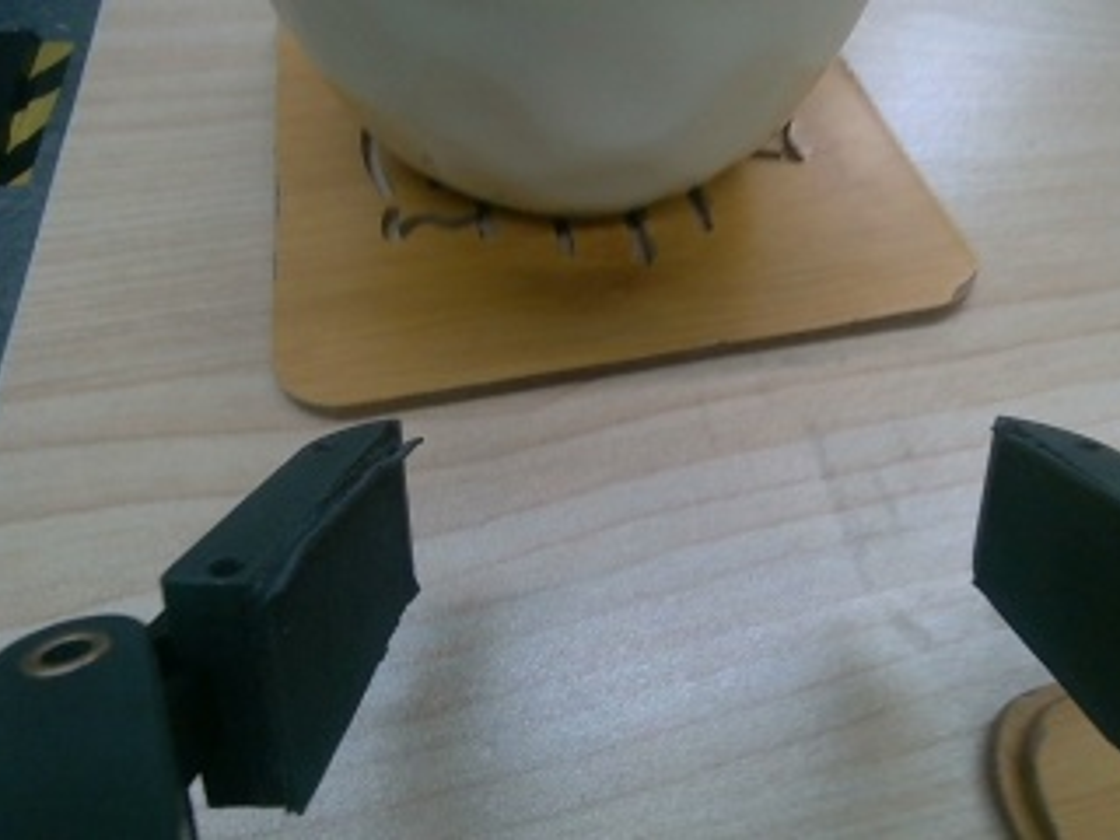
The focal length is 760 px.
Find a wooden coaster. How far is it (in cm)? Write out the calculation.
Location: (449, 299)
Opposite edges: (279, 225), (962, 237)
Span in pixels = √((962 - 279)² + (237 - 225)²) = 683 px
Physical span ≈ 14.5 cm
Distance = focal length · physical span / span in pixels = 760 · 14.5 / 683 = 16.1 cm
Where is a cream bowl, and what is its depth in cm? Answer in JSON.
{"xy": [572, 106], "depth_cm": 11.5}
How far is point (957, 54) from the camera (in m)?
0.206
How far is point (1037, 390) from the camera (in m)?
0.147
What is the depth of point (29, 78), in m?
1.122
